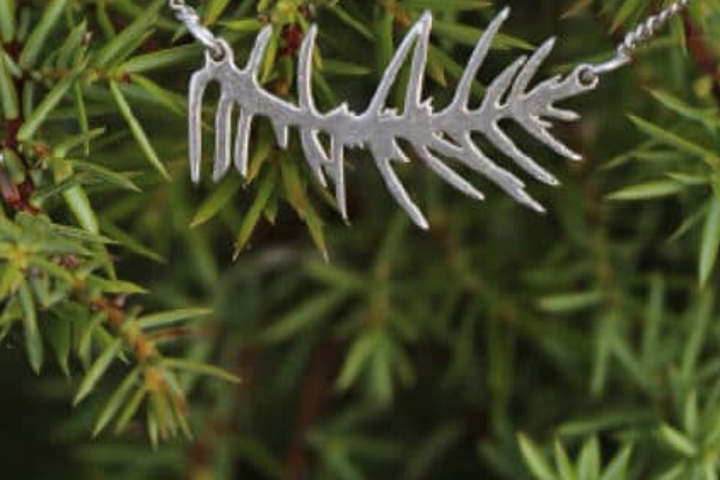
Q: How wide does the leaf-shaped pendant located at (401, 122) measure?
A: 0.7 in.
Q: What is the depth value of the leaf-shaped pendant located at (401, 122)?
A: 8.1 in.
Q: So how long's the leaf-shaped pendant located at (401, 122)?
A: 1.5 in.
